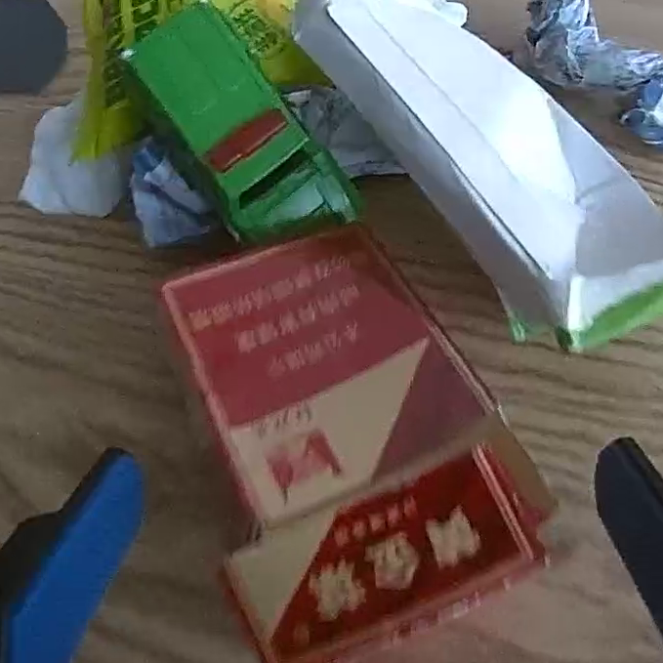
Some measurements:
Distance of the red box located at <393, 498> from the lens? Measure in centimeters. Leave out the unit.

10.2

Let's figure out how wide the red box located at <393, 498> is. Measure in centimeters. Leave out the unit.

5.1

